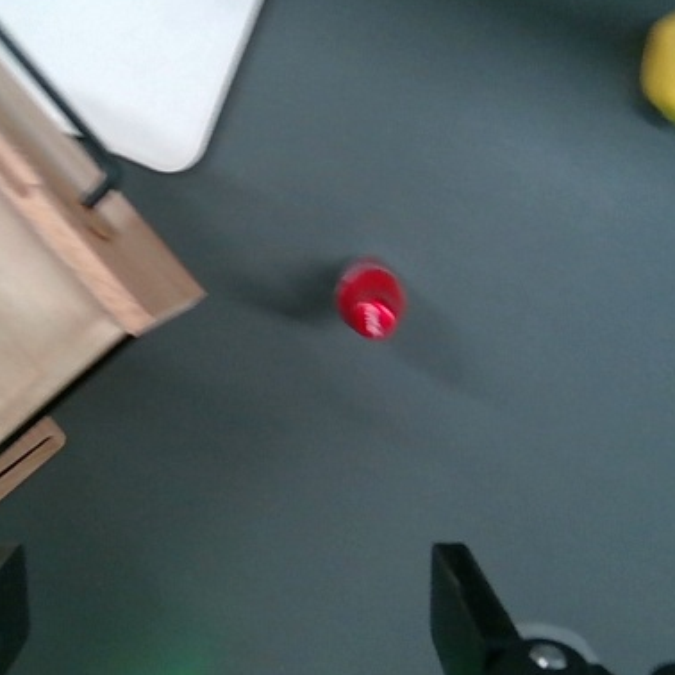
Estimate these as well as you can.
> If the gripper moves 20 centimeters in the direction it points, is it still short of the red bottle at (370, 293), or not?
yes
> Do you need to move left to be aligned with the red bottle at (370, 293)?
no
